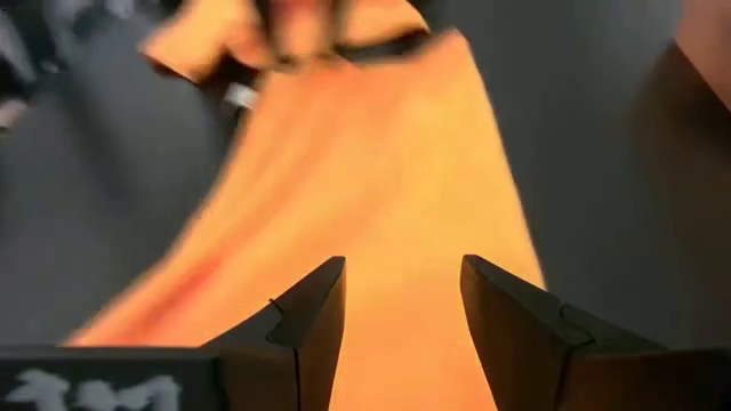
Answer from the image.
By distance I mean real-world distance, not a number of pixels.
The vector from the point at (484,156) to the point at (587,129) has a length of 2.6 in.
For the point at (415,228) versus the point at (443,156), closer to the camera is the point at (415,228).
The range from the camera to the point at (587,129) is 8.7 in.
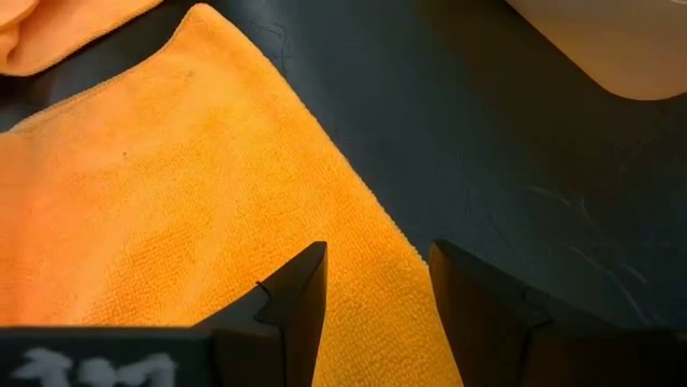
The vector from the point at (516,18) to the point at (683,175) has a length of 4.3 in.
For the point at (516,18) versus the point at (595,124), closer to the camera is the point at (595,124).
The range from the camera to the point at (289,177) is 6.3 in.
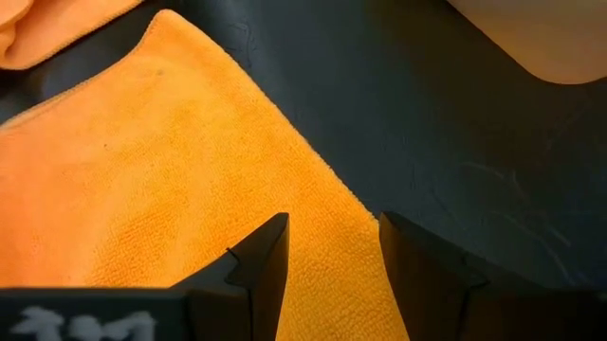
The vector from the point at (291,169) to the point at (501,87) has a length of 4.3 in.
The range from the camera to the point at (501,87) is 5.9 in.
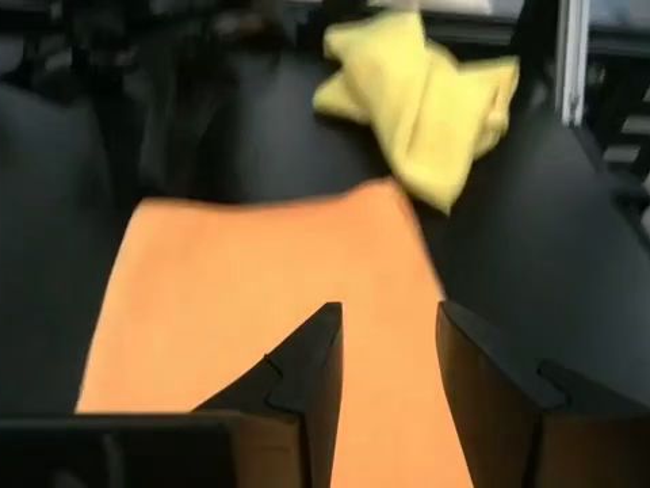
The vector from the point at (626,369) to the point at (81,22) has a length of 14.1 in.
The range from the camera to the point at (507,212) is 12.0 in.
